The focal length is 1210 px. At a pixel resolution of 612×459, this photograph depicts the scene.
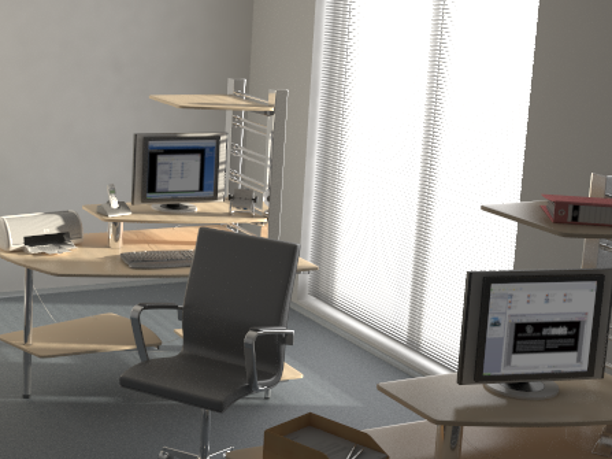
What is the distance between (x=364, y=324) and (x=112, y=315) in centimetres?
160

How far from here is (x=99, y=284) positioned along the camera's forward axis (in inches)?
316

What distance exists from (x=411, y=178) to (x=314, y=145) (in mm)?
1019

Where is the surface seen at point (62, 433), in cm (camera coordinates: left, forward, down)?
(114, 567, 96)

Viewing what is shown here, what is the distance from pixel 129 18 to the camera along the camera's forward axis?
7.70m

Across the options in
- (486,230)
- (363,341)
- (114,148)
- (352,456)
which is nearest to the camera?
(352,456)

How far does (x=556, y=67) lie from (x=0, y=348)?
3361mm

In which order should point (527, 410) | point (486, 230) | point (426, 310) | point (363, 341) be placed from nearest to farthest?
point (527, 410)
point (486, 230)
point (426, 310)
point (363, 341)

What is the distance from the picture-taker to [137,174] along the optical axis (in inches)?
246

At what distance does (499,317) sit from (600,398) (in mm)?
458

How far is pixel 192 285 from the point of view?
211 inches

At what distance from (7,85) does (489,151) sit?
118 inches

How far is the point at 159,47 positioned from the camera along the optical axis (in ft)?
25.8

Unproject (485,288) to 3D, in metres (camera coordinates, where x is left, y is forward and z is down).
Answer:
(-0.56, 3.92, 0.18)

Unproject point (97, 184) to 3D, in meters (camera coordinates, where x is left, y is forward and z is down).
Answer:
(1.36, 7.85, -0.29)

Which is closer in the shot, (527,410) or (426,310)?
(527,410)

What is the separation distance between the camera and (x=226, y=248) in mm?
5328

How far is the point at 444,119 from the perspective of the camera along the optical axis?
654 cm

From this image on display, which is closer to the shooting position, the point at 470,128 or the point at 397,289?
the point at 470,128

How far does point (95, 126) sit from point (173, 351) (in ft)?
5.59

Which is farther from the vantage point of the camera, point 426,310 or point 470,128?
point 426,310

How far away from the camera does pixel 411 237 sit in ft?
22.6

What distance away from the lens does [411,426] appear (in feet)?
13.7
